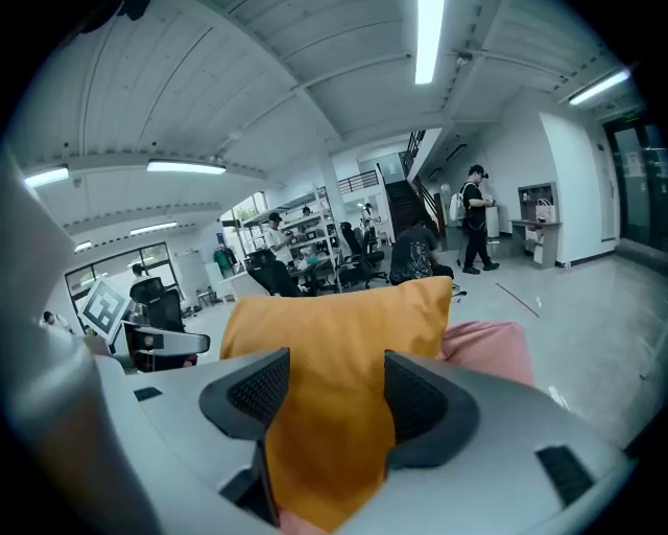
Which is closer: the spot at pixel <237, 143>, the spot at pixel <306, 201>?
spot at pixel <237, 143>
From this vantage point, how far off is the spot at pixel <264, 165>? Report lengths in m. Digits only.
2.74
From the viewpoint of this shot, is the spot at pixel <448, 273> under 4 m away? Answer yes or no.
yes
